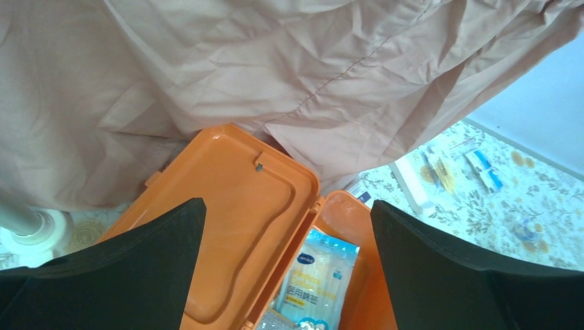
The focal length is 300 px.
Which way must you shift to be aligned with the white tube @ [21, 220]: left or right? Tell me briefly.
Left for the white tube @ [21, 220].

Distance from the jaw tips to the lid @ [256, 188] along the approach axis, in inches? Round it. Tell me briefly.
5 in.

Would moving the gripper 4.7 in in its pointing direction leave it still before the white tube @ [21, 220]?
No.

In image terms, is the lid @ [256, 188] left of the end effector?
Yes.

